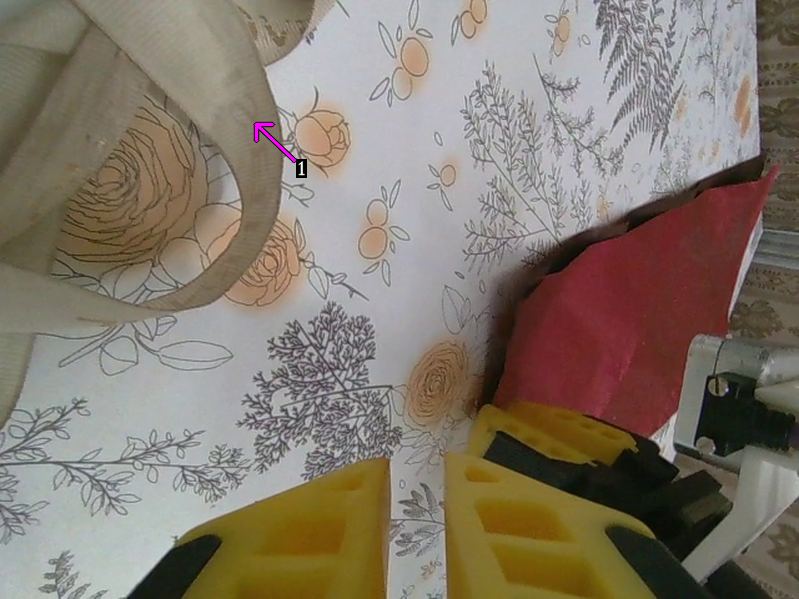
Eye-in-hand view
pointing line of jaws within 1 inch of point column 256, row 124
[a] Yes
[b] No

b

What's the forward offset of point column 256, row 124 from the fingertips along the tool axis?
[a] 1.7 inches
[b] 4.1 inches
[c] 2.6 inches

a

